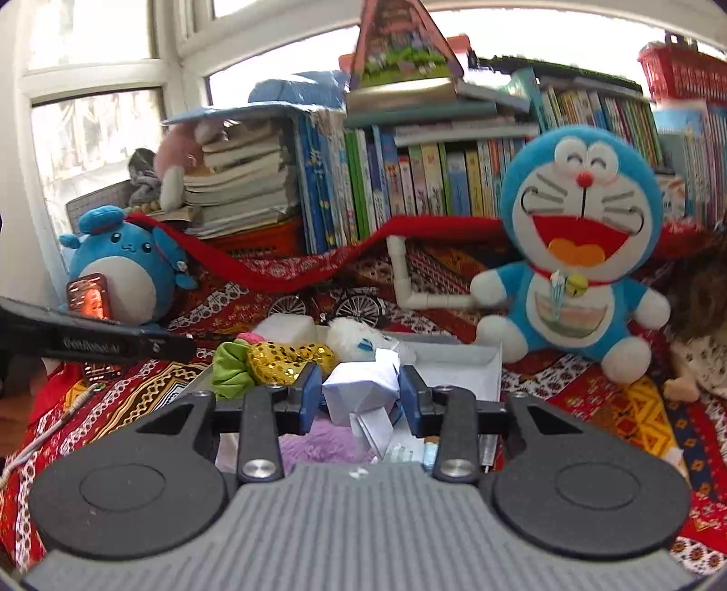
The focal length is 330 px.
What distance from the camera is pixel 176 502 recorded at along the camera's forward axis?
0.042m

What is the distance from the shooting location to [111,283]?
0.423 metres

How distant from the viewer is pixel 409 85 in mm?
425

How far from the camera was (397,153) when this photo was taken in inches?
17.89

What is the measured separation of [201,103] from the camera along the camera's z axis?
2.260ft

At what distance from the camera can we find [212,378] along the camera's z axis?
0.305m

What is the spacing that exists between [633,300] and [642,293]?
1.2 centimetres

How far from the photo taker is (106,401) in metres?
0.352

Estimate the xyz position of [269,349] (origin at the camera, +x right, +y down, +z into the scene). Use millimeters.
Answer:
(-83, 56, 304)

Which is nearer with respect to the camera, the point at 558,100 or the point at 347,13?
the point at 558,100

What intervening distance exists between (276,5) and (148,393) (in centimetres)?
76.5

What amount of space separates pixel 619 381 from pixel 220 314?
0.574m

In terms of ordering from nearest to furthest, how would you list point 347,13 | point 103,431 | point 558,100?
point 103,431
point 558,100
point 347,13

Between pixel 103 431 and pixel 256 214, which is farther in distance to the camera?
pixel 256 214

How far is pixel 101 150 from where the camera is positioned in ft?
1.688

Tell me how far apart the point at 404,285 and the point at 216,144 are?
38.5 cm

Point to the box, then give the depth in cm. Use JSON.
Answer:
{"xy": [459, 359], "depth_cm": 33.9}

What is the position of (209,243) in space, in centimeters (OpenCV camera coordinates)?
(-24.4, -7.4, 51.1)
